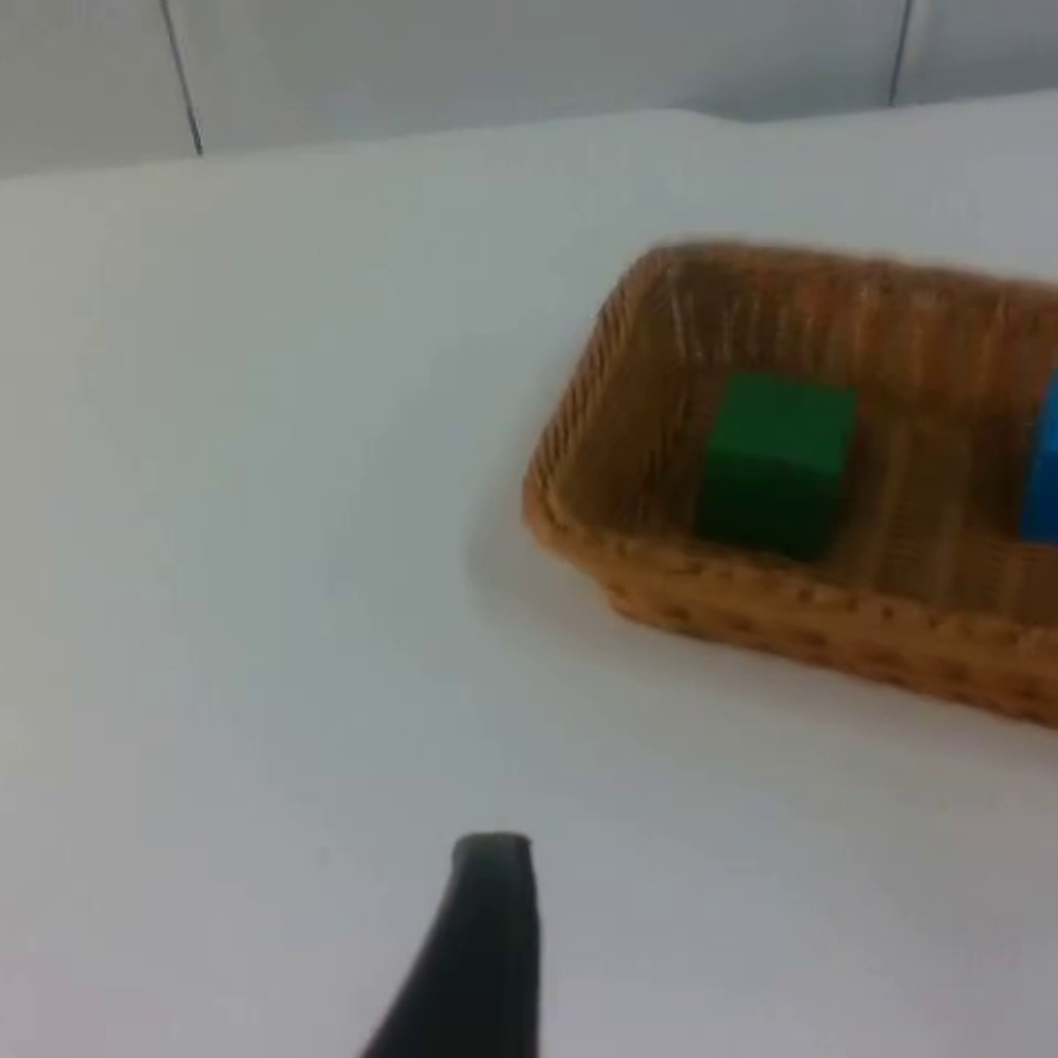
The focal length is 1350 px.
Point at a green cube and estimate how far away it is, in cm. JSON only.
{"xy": [776, 461], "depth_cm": 48.4}
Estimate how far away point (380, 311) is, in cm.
65.8
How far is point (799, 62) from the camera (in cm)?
75.7
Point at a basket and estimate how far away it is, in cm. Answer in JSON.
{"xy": [776, 629], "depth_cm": 47.5}
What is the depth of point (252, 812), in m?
0.468
